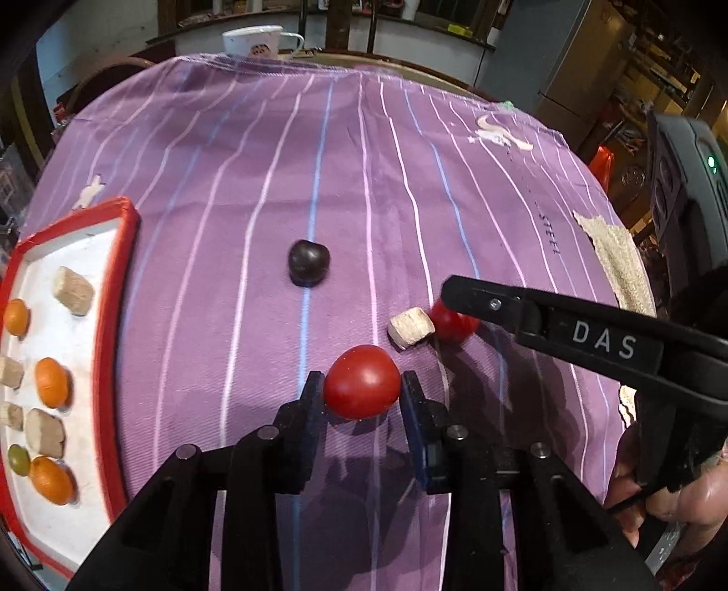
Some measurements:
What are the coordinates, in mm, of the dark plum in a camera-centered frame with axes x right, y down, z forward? (-32, -26, 167)
